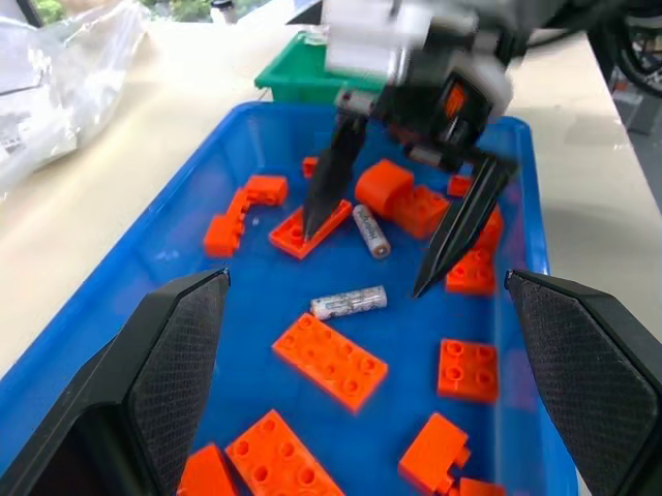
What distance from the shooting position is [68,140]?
0.404 metres

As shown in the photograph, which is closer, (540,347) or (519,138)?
(540,347)

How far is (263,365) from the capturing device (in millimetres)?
231

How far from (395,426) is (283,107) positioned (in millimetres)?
252

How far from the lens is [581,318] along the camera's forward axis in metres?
0.072

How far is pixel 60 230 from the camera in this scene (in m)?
0.346

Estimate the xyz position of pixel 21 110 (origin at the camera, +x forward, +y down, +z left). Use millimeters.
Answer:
(369, -130, 285)

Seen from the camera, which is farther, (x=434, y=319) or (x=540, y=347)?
(x=434, y=319)

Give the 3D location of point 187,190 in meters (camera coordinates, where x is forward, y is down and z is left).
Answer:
(0.274, -0.041, 0.096)

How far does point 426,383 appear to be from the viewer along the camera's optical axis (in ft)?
0.705

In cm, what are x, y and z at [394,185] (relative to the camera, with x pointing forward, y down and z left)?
(29.1, -4.7, -4.5)

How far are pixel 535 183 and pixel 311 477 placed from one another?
0.204m

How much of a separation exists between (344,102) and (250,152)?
13.7 centimetres

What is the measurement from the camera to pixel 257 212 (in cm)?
32.2

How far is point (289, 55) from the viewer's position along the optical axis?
15.02 inches

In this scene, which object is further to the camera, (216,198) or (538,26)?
(216,198)

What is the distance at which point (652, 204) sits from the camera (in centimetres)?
31.4

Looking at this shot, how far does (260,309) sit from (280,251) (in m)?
0.050

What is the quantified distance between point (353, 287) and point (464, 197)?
0.316 feet

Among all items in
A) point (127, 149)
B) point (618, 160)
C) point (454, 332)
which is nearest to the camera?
point (454, 332)

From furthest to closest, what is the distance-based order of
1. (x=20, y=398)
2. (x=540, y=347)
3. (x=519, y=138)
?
(x=519, y=138), (x=20, y=398), (x=540, y=347)

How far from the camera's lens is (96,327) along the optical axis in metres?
0.210

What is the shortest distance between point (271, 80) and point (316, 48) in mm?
113
